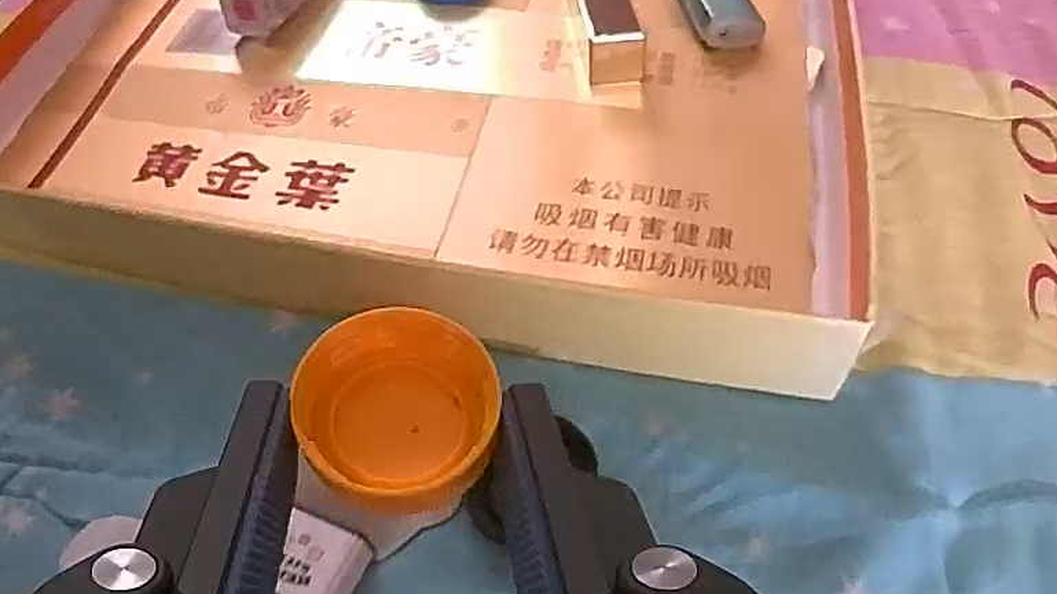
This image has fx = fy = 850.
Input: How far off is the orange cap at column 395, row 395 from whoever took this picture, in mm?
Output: 123mm
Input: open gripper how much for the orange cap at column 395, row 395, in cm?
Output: 3.0cm
